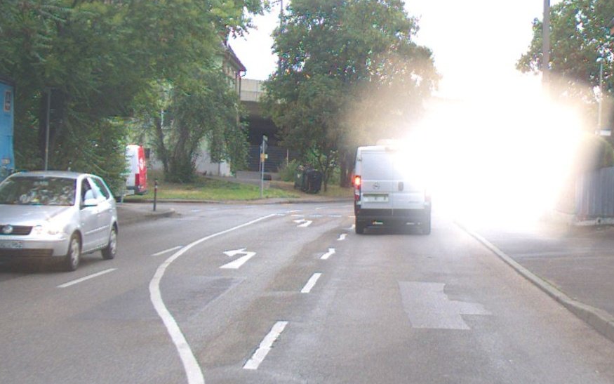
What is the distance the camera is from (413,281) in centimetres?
1645

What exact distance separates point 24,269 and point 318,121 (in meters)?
53.2

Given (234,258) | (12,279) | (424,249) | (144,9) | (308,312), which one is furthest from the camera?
(144,9)

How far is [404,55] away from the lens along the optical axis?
75.1 meters

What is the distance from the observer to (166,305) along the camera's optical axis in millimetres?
13469

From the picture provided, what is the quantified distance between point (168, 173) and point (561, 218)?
35.7 meters

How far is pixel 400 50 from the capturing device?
75109 millimetres

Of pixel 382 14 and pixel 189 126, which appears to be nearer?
pixel 189 126

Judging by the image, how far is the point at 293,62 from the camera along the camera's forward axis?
247 ft

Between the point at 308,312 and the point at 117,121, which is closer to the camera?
the point at 308,312

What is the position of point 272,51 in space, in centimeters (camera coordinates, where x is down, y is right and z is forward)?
(-897, -229, 7618)

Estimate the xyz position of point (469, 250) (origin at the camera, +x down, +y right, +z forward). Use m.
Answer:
(1.17, 3.37, 23.34)

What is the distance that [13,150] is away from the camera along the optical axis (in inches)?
1165

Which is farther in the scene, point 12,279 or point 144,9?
point 144,9

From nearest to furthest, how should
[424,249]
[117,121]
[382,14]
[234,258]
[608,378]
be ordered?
[608,378] → [234,258] → [424,249] → [117,121] → [382,14]

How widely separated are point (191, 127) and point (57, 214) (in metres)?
45.3

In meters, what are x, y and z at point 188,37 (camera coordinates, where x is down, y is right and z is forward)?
(-3.68, -2.94, 28.64)

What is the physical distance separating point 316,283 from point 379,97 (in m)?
63.1

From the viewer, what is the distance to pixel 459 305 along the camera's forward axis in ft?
44.8

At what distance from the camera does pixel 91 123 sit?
33.4 m

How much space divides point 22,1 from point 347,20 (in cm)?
5097

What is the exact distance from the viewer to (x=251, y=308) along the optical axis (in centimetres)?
1316

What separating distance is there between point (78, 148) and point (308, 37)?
43035 millimetres
